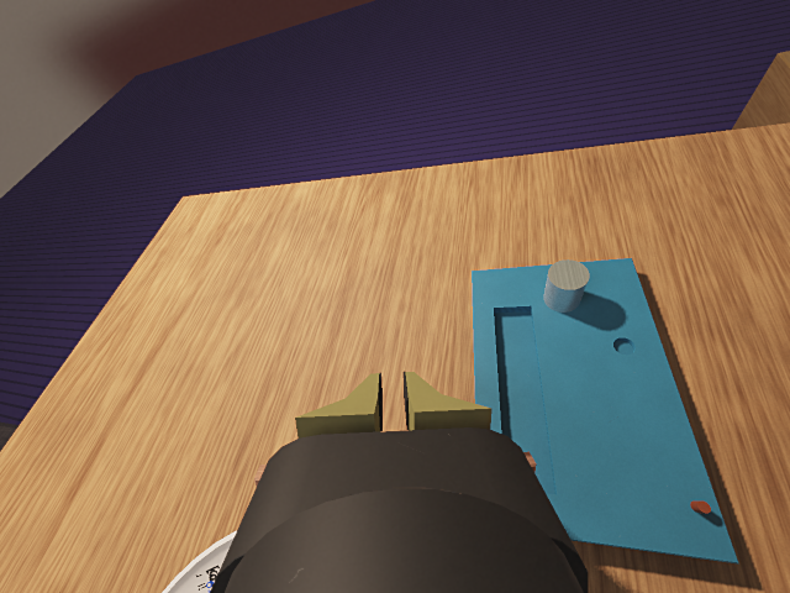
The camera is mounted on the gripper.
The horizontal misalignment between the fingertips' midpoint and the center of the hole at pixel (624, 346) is 12.2 cm.
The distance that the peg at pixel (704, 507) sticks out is 0.6 cm.
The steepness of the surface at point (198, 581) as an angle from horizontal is 34°.
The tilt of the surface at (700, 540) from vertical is 90°.
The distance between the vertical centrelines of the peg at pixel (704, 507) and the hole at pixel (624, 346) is 7.4 cm.
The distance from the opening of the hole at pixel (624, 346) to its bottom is 0.4 cm.
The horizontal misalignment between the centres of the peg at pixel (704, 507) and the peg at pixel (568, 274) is 11.2 cm.
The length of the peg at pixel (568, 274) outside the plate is 2.6 cm.
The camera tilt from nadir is 36°.
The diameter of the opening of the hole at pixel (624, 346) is 1.0 cm.
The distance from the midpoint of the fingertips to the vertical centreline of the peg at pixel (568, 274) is 11.4 cm.
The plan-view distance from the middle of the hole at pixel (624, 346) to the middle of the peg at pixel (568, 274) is 4.2 cm.
